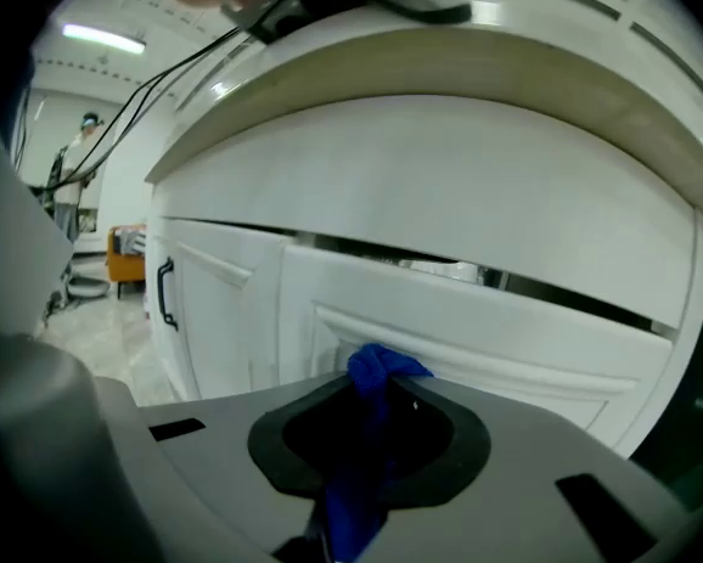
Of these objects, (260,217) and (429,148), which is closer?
(429,148)

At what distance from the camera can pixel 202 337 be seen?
214 millimetres

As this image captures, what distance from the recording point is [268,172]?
0.409 feet

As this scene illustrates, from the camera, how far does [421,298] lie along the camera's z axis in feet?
0.265

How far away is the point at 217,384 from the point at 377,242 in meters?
0.296

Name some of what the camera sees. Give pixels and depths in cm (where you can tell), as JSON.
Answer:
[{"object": "handle", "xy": [161, 288]}, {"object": "blue cloth", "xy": [376, 367], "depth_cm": 9.4}, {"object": "cabinet", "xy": [220, 302], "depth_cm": 17.2}]

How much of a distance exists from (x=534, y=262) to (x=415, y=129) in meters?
0.088

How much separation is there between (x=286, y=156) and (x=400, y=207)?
0.313 feet

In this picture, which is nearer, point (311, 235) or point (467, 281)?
point (467, 281)

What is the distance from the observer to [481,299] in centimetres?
6.9

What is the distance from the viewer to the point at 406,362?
97 mm

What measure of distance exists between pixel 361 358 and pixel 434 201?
0.090 meters

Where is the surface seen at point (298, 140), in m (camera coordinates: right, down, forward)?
(-0.039, -0.099, 0.110)

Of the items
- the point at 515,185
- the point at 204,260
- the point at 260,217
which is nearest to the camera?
the point at 515,185

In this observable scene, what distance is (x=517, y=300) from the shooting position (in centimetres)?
6.2

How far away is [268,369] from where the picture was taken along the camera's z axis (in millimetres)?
144

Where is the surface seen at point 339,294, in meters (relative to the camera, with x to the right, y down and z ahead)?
(-0.006, 0.007, 0.100)

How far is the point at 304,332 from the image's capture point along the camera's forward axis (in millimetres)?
116
